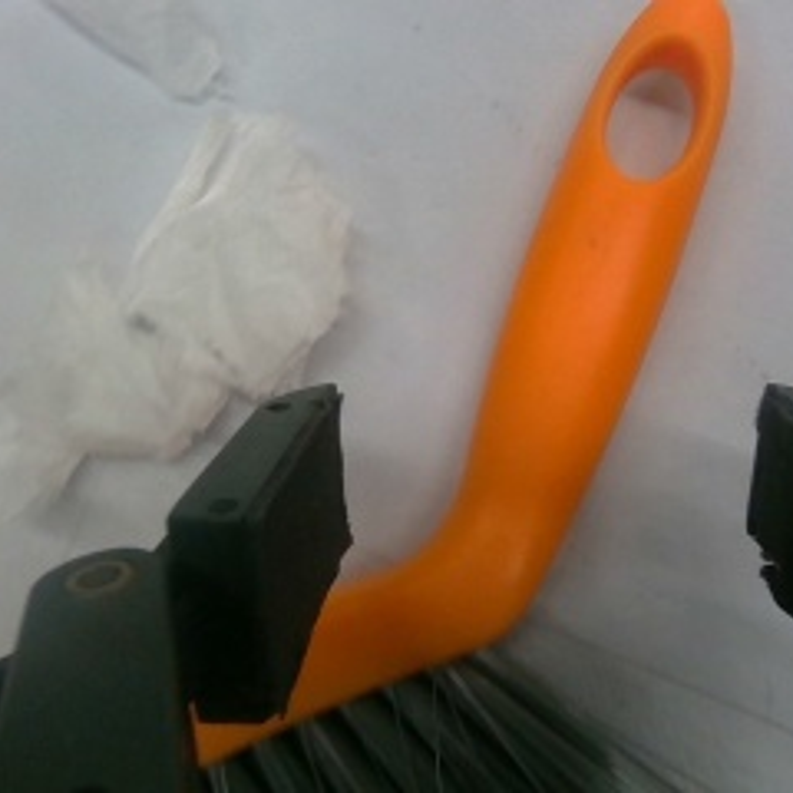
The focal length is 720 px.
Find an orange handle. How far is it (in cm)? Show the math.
Position in the image: (411, 619)
Edge pixels: (341, 701), (729, 71)
Span in the image = sqrt((729 - 341)**2 + (701 - 71)**2) = 740 px
Real span ~ 12.6 cm
Depth = focal length * real span / span in the image = 720 * 12.6 / 740 = 12.3 cm
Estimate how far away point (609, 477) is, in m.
0.131
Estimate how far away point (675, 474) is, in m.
0.130
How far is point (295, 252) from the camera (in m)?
0.134
